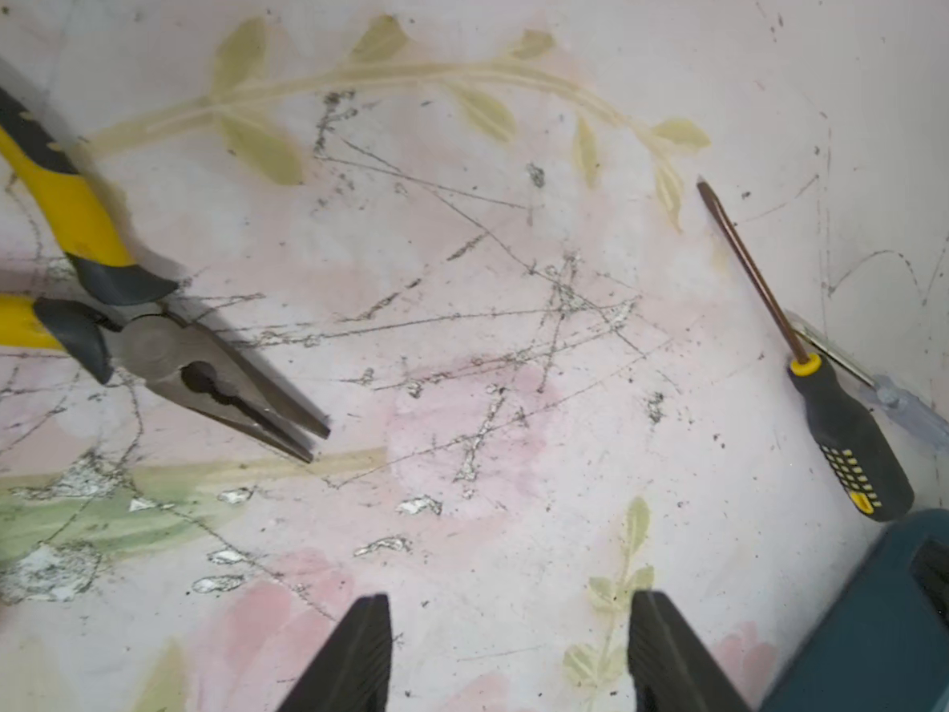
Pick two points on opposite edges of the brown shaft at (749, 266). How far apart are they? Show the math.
True span ≈ 10.0 cm
Edge pixels: (700, 180), (804, 361)
Span in the image = √((804 - 700)² + (361 - 180)²) = 209 px
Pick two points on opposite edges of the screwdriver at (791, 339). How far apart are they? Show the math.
True span ≈ 18.7 cm
Edge pixels: (698, 178), (895, 518)
Span in the image = √((895 - 698)² + (518 - 178)²) = 393 px
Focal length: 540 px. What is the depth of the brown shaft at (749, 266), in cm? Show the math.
Depth = focal length · true span / span in the image = 540 · 10.0 / 209 = 25.8 cm
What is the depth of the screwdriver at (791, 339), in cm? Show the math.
Depth = focal length · true span / span in the image = 540 · 18.7 / 393 = 25.7 cm
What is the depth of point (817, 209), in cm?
26.5
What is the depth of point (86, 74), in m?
0.162
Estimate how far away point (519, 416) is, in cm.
22.3
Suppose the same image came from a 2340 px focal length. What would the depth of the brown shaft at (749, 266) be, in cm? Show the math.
Depth = focal length · true span / span in the image = 2340 · 10.0 / 209 = 112.0 cm
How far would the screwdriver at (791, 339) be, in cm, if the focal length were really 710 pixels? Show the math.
Depth = focal length · true span / span in the image = 710 · 18.7 / 393 = 33.8 cm
